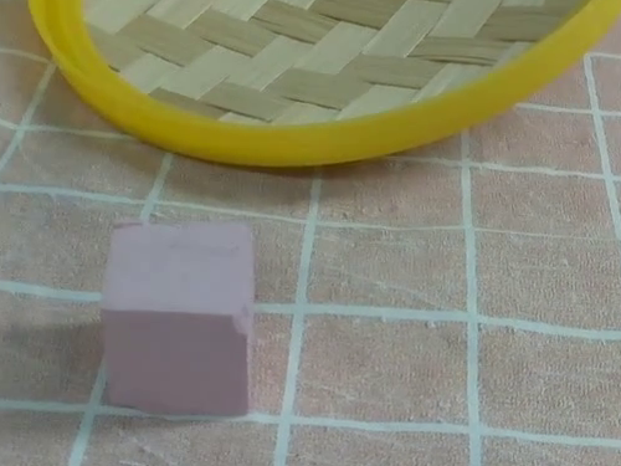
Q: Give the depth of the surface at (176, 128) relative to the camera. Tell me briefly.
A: Approximately 0.359 m.
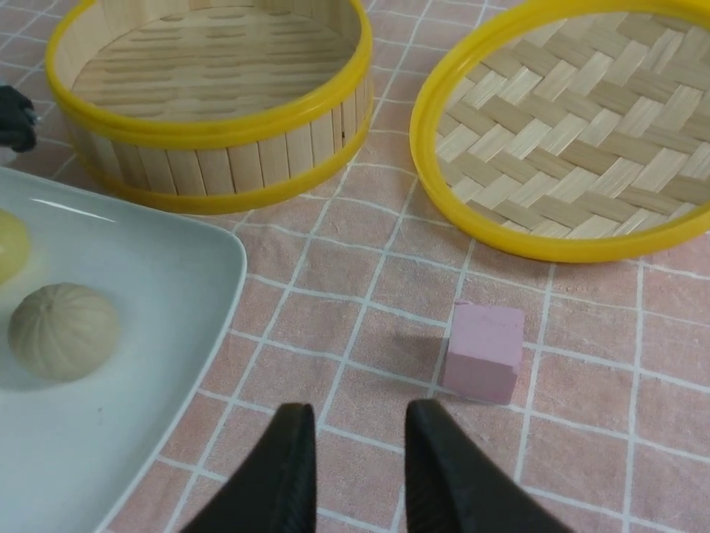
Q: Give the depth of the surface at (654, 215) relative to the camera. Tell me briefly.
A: Approximately 0.386 m.
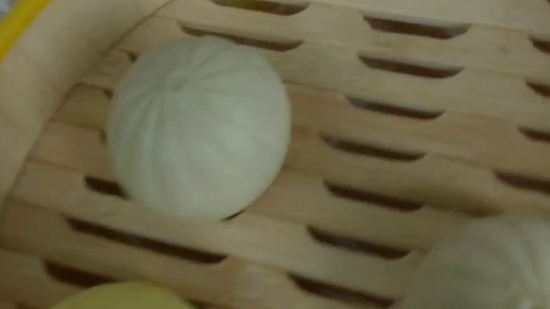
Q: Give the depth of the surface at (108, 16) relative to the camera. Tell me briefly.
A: Approximately 0.238 m.
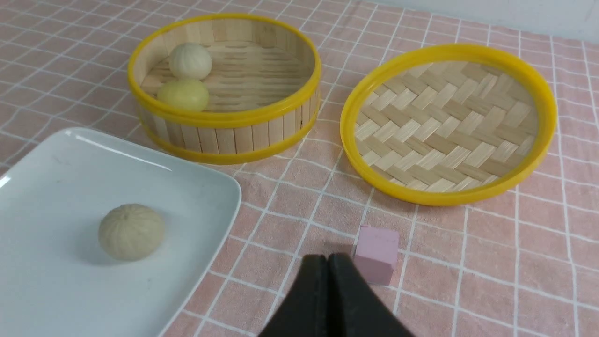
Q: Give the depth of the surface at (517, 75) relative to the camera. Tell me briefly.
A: Approximately 0.472 m.
